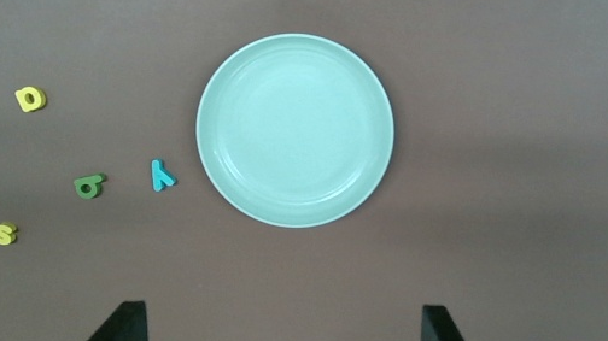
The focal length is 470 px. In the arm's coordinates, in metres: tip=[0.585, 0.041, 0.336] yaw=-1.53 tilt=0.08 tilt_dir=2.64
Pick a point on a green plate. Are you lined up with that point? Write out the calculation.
Green plate: pixel (293, 129)
Spot straight below the gripper: (317, 145)
Offset right in the picture: about -0.024 m
Offset up in the picture: about 0.017 m
Picture right, in the arm's axes = (cos(yaw), sin(yaw)) = (cos(-1.53), sin(-1.53)) = (0.041, -0.999)
Picture up, in the arm's axes = (-sin(yaw), cos(yaw)) = (0.999, 0.041)
Move = offset right * picture right + offset up * picture up = -0.024 * (0.041, -0.999) + 0.017 * (0.999, 0.041) = (0.016, 0.025) m
Target = tip + move = (0.585, 0.041) + (0.016, 0.025) = (0.601, 0.066) m
Length of the move = sqrt(0.016^2 + 0.025^2) = 0.030 m
Lined up (within 0.02 m)? 0.030 >= 0.02, so no
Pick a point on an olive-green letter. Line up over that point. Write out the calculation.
Olive-green letter: pixel (89, 186)
Spot straight below the gripper: (317, 145)
Offset right in the picture: about -0.254 m
Offset up in the picture: about -0.046 m
Picture right, in the arm's axes = (cos(yaw), sin(yaw)) = (cos(-1.53), sin(-1.53)) = (0.041, -0.999)
Picture up, in the arm's axes = (-sin(yaw), cos(yaw)) = (0.999, 0.041)
Move = offset right * picture right + offset up * picture up = -0.254 * (0.041, -0.999) + (-0.046) * (0.999, 0.041) = (-0.056, 0.252) m
Target = tip + move = (0.585, 0.041) + (-0.056, 0.252) = (0.529, 0.293) m
Length of the move = sqrt((-0.056)^2 + 0.252^2) = 0.258 m
Lined up to begin with (within 0.02 m)? 0.258 >= 0.02, so no
